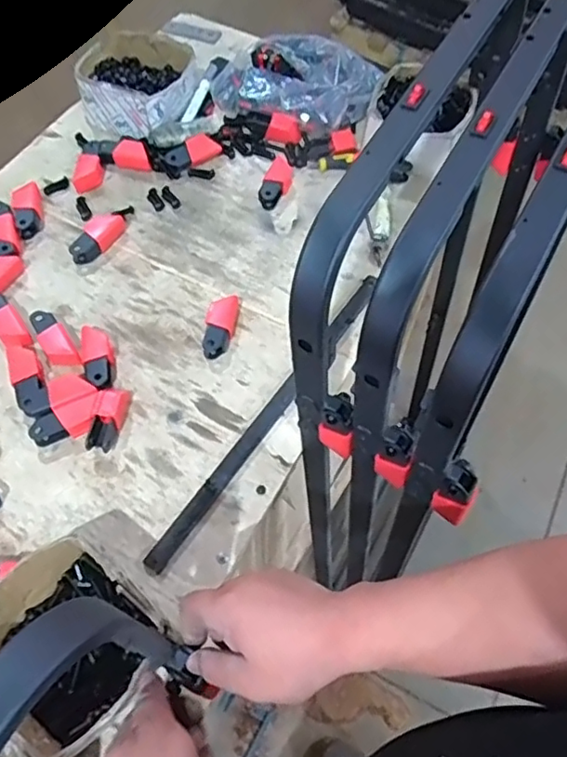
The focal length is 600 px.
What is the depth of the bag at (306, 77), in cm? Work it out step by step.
Edges: (215, 78), (369, 104)
Actual size ≈ 25.8 cm
Size in pixels = √((369 - 215)² + (104 - 78)²) = 156 px
Distance = focal length · actual size / size in pixels = 600 · 25.8 / 156 = 99.2 cm
